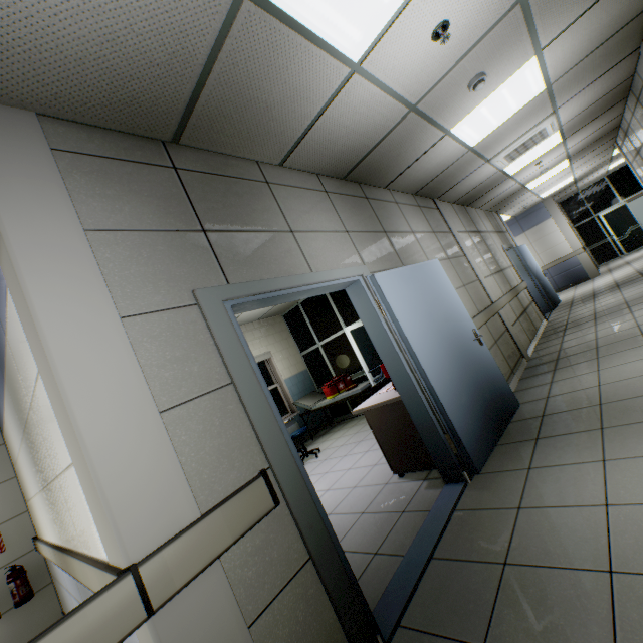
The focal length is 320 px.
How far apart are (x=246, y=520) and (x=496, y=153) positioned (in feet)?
20.0

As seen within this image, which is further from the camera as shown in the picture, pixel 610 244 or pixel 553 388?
pixel 610 244

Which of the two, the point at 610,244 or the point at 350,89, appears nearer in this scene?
the point at 350,89

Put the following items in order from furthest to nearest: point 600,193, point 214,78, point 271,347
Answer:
point 600,193 → point 271,347 → point 214,78

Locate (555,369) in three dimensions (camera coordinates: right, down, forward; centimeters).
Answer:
(328, 67, 451)

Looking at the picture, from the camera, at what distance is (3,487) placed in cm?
442

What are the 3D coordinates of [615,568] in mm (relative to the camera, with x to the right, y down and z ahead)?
(1414, 1187, 1547)

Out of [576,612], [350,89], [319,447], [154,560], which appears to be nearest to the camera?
[154,560]

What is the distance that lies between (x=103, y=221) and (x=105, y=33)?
2.76 feet

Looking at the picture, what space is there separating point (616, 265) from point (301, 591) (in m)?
15.1

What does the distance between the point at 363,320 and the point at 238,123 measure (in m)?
1.92

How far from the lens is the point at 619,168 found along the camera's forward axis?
41.8 feet

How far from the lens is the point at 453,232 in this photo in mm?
5785

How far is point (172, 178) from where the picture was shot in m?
2.09

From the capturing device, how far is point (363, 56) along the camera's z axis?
7.47 ft

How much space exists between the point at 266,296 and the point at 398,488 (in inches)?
99.2

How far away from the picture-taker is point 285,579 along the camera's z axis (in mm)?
1523

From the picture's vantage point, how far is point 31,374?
181 cm

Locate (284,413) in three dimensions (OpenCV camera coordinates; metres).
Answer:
(-0.92, 2.29, 8.02)

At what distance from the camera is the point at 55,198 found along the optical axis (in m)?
1.54

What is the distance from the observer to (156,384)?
151cm

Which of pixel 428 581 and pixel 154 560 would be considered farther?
pixel 428 581

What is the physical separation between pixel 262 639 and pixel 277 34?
9.96 feet
